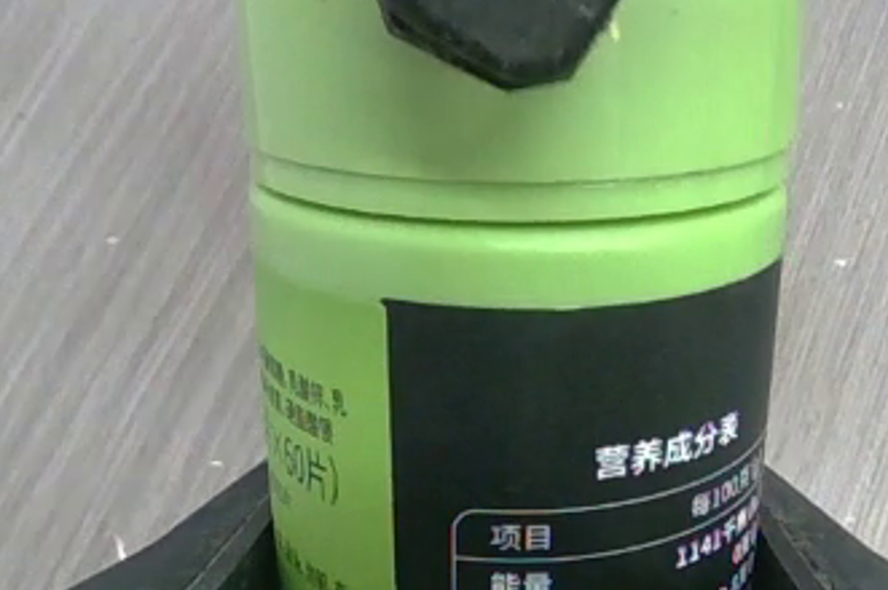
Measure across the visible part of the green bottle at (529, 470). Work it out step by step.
True span ≈ 4.4 cm
Edge pixels: (272, 470), (760, 470)
Apparent span = 760 - 272 = 488 px
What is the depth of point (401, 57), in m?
0.082
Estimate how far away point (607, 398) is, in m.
0.091
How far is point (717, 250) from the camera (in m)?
0.091
